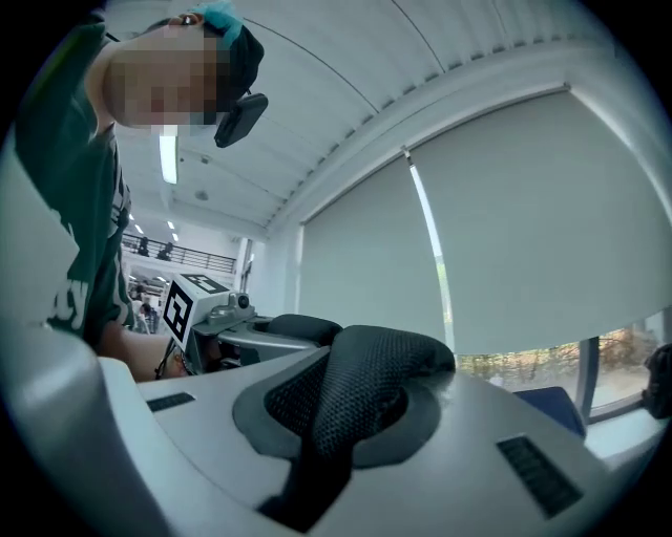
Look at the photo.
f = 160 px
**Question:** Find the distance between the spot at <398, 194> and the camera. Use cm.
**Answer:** 138.0

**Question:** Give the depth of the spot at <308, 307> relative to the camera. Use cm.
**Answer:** 211.1

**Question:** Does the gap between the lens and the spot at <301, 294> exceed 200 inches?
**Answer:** No.

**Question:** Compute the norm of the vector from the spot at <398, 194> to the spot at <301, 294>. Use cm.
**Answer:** 181.3

